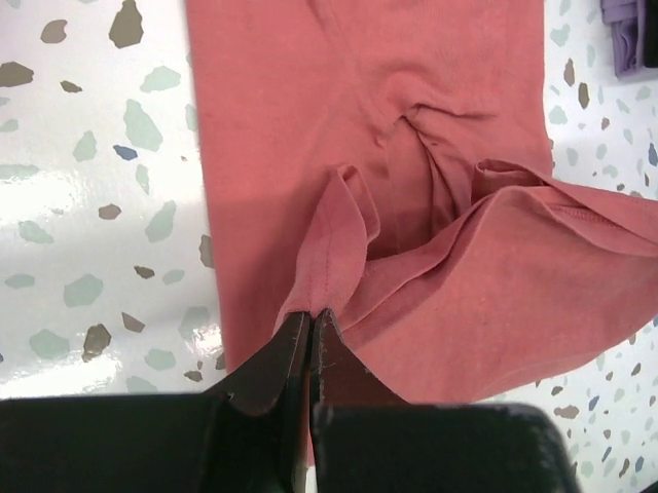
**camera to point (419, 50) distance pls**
Looks like 25.9 centimeters.

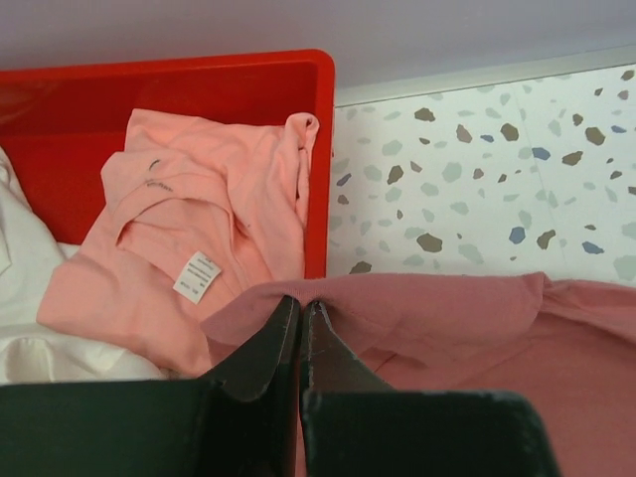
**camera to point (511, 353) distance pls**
Looks like 27.7 centimeters.

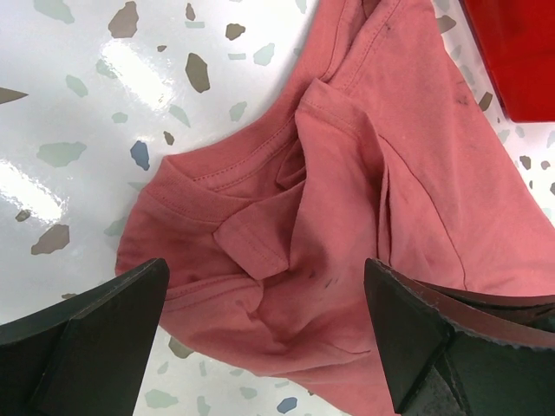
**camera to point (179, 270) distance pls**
Looks like 19.3 centimeters.

